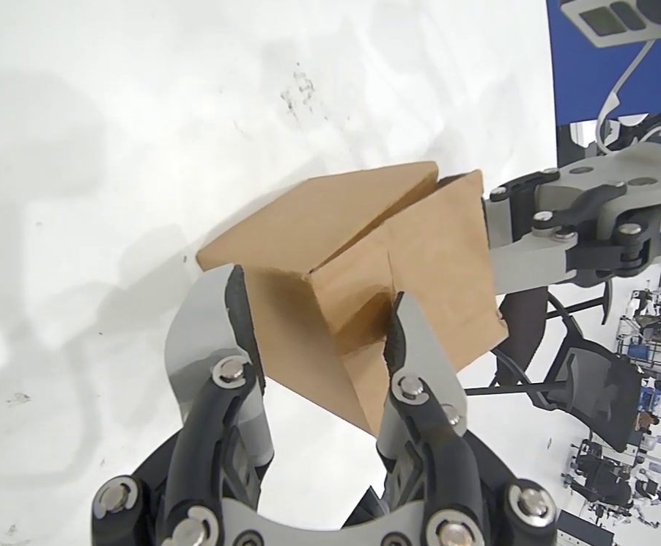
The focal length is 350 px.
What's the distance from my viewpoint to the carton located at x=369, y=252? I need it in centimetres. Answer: Depth: 11.3 centimetres.
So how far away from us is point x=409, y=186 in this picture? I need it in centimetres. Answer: Approximately 13.6 centimetres.
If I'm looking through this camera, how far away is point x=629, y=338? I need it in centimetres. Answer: Roughly 624.2 centimetres from the viewpoint.
